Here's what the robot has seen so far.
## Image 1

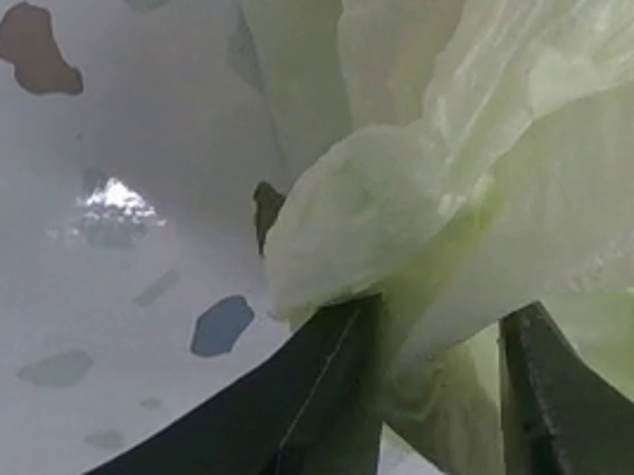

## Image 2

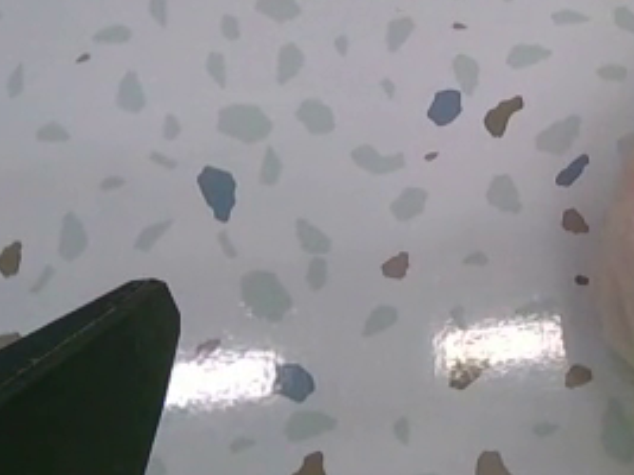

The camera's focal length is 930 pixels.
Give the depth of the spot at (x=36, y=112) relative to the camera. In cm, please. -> 36.0 centimeters.
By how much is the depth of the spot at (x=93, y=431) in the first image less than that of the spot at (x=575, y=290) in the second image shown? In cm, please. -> 11.0 centimeters.
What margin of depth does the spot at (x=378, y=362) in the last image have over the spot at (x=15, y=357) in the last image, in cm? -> 20.6 centimeters.
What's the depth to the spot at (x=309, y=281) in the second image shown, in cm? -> 33.4 centimeters.
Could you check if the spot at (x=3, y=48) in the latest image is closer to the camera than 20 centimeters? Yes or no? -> No.
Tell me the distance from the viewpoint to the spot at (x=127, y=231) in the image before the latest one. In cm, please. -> 20.1 centimeters.
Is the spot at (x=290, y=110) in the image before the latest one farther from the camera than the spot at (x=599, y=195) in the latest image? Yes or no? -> No.
